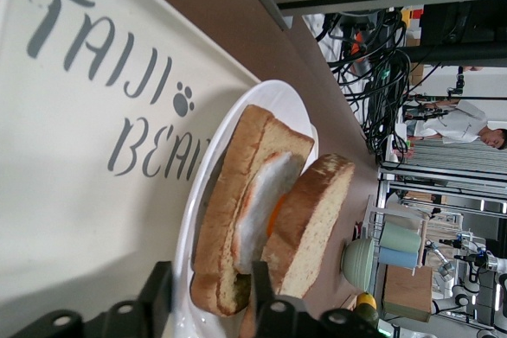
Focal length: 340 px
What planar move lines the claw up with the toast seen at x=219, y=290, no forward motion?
The offset is 0.2 cm to the right and 1.9 cm down.
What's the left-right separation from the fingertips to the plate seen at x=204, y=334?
Something like 0.8 cm to the left.
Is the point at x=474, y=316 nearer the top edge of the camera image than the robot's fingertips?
No.
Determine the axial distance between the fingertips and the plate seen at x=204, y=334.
Roughly 4.6 cm.
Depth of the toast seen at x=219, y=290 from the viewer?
About 19.4 cm from the camera.
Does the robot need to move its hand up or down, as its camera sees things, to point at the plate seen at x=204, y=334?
Move the hand down.
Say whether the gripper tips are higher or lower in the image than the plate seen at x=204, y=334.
The gripper tips are higher in the image.
